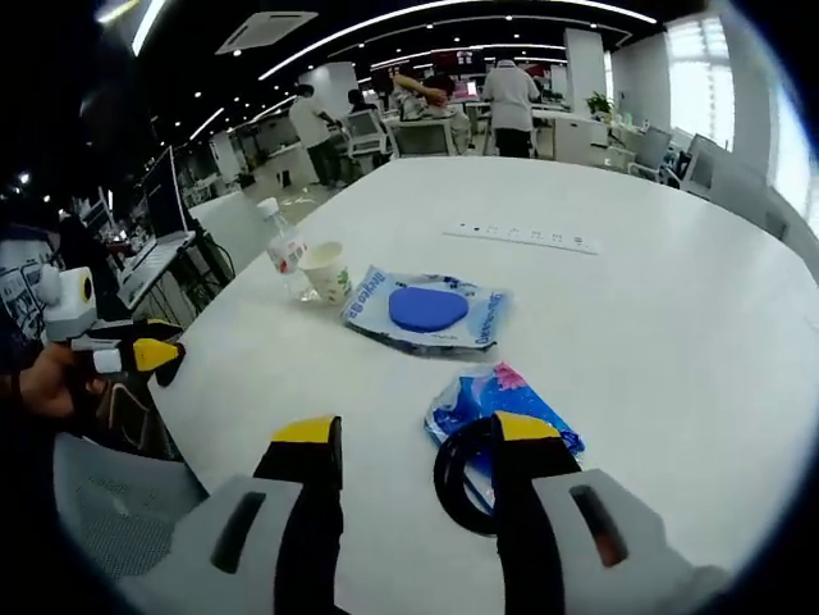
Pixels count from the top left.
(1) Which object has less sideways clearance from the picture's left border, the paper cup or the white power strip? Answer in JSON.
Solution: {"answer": "the paper cup"}
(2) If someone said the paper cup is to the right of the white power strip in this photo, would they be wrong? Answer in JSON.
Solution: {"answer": "yes"}
